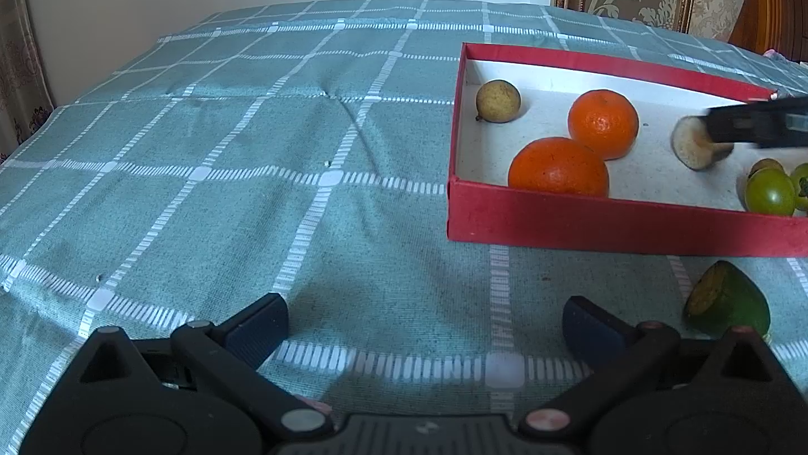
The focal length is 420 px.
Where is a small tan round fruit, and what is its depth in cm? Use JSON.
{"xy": [497, 100], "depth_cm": 25.7}
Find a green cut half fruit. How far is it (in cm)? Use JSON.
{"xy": [728, 307], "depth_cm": 12.8}
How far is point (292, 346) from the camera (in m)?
0.142
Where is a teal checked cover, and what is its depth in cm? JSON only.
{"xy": [269, 157], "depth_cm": 24.1}
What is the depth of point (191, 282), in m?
0.162
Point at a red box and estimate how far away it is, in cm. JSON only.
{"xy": [605, 220], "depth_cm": 16.6}
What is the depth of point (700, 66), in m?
0.425
